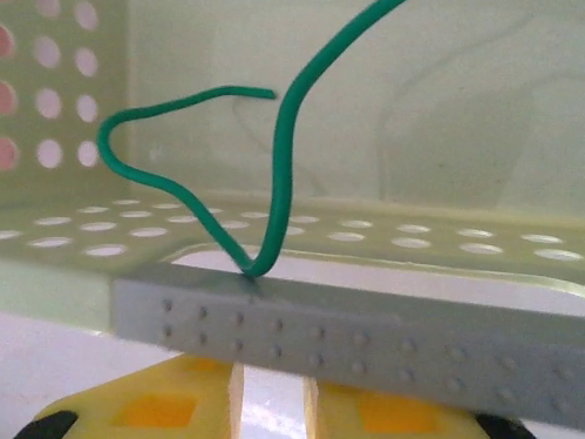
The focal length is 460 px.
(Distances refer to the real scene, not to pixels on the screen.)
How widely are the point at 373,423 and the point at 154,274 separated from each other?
41mm

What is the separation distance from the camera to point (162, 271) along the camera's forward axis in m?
0.077

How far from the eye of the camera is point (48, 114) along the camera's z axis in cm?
13.5

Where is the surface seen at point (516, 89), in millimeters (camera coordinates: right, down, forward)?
(62, -36, 129)

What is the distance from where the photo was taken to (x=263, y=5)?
0.143 m

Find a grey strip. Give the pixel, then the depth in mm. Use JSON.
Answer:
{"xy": [387, 345], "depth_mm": 64}

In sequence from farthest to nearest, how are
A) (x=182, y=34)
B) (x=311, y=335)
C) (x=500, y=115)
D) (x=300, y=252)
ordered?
(x=182, y=34)
(x=500, y=115)
(x=300, y=252)
(x=311, y=335)

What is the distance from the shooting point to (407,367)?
64 mm

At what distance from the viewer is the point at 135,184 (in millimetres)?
172

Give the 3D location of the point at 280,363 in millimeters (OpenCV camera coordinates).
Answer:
(-2, 21, 68)

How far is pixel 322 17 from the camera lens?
0.139 meters

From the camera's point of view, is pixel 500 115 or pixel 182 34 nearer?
pixel 500 115

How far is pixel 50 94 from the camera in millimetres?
135

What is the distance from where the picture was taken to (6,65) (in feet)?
0.395

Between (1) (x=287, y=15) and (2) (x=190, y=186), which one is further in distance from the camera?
(2) (x=190, y=186)

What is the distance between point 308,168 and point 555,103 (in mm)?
72

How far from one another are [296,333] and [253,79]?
10.6 centimetres

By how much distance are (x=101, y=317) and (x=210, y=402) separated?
0.023 m
